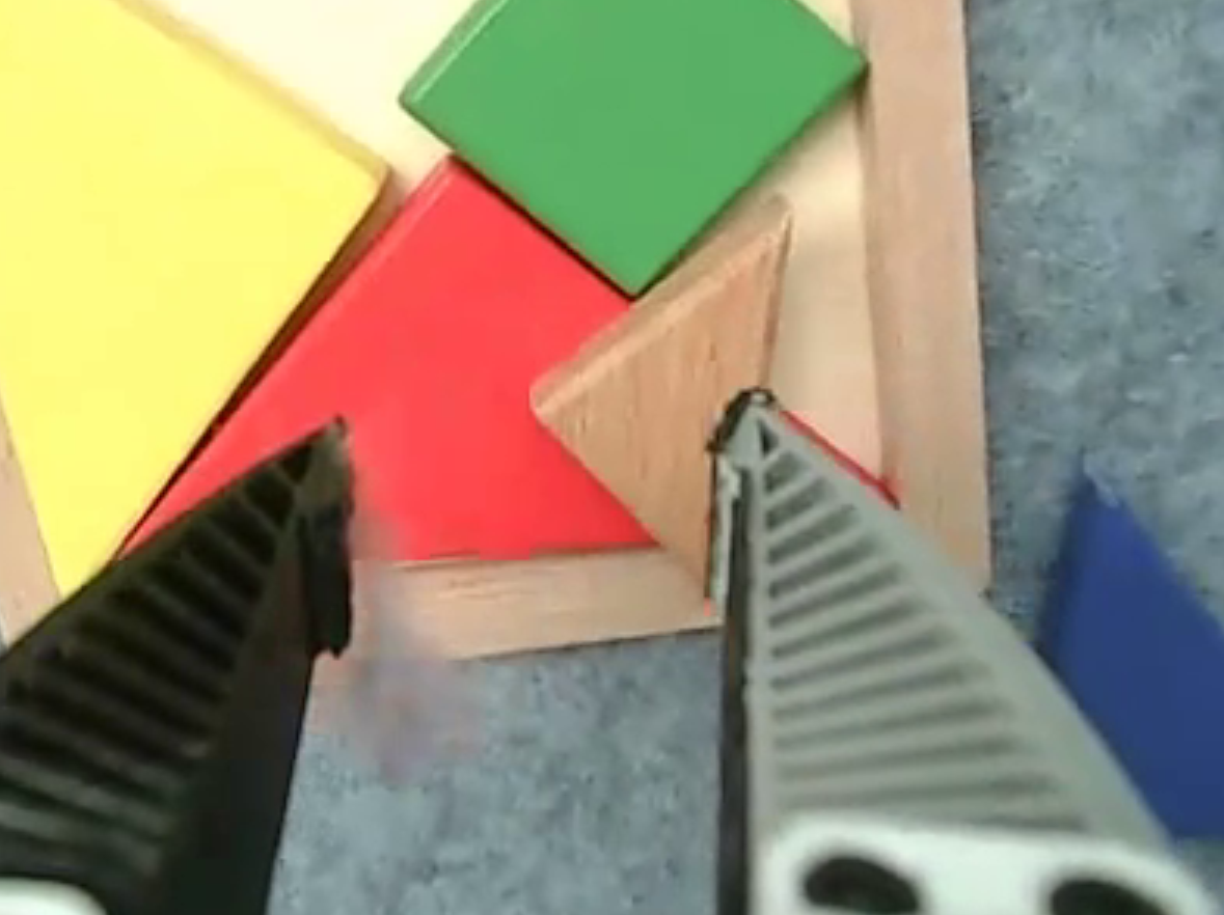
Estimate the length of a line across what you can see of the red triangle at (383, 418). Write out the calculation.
Real span: about 4.0 cm
Edges: (291, 343), (547, 552)
Apparent span = sqrt((547 - 291)^2 + (552 - 343)^2) = 330 px
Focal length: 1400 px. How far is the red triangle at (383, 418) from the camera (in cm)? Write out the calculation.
Depth = focal length * real span / apparent span = 1400 * 4.0 / 330 = 17.0 cm
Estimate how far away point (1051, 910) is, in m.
0.073
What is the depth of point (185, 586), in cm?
10.6
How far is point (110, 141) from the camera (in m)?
0.150
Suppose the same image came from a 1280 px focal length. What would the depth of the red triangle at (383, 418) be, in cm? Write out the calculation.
Depth = focal length * real span / apparent span = 1280 * 4.0 / 330 = 15.5 cm
